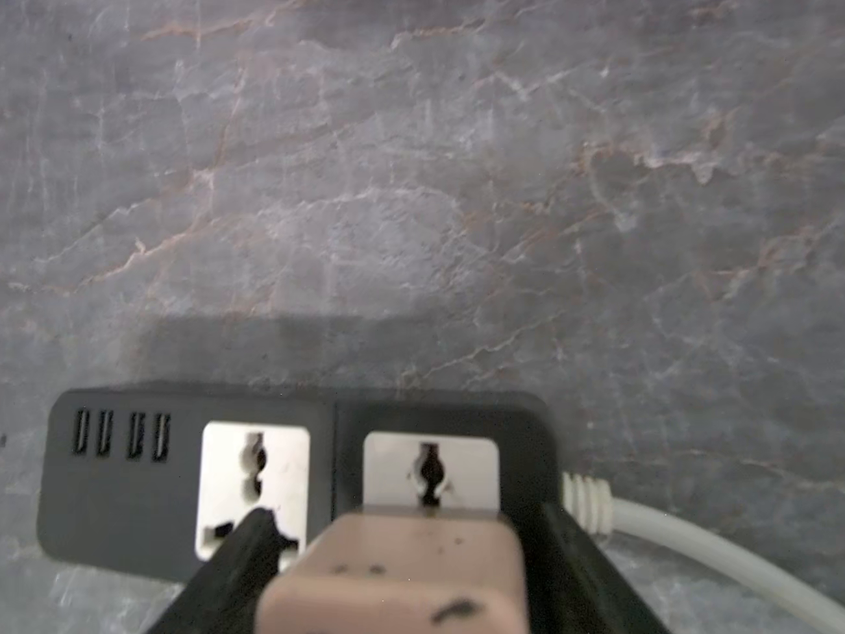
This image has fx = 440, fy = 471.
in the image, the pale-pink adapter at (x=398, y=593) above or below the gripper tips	below
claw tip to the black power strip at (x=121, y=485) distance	93 mm
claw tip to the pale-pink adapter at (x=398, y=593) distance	29 mm
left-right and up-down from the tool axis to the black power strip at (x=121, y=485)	left by 86 mm; down by 22 mm
